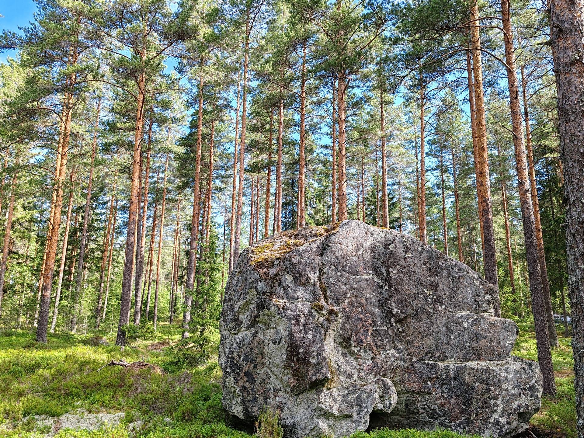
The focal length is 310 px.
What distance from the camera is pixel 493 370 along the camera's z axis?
5582mm

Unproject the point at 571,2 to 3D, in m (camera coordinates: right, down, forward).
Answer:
(3.52, -2.72, 3.86)

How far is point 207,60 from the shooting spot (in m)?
15.8

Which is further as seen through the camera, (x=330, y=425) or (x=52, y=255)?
(x=52, y=255)

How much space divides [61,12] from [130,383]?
49.5 feet

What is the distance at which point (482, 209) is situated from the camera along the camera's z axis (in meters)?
9.40

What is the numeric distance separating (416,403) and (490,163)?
63.9 feet

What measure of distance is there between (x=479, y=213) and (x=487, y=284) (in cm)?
1002

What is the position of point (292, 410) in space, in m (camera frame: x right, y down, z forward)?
(0.00, 3.29, 5.27)

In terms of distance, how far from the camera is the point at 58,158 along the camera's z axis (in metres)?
15.6

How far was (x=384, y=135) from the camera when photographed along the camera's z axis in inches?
692

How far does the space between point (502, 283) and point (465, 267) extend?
14749 millimetres

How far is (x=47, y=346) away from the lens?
12312mm

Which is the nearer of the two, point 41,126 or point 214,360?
point 214,360

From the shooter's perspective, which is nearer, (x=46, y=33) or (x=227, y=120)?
(x=46, y=33)

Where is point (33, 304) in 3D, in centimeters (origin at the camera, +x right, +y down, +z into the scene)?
(-1828, 603, 2164)

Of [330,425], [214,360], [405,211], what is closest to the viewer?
[330,425]

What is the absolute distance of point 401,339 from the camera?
584 centimetres

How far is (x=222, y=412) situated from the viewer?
6359mm

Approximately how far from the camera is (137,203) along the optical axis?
13008mm

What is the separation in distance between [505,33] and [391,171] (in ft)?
61.4

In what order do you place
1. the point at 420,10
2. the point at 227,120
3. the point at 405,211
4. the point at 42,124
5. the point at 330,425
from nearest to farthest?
the point at 330,425 → the point at 420,10 → the point at 42,124 → the point at 227,120 → the point at 405,211

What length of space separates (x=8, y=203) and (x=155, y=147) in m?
8.74
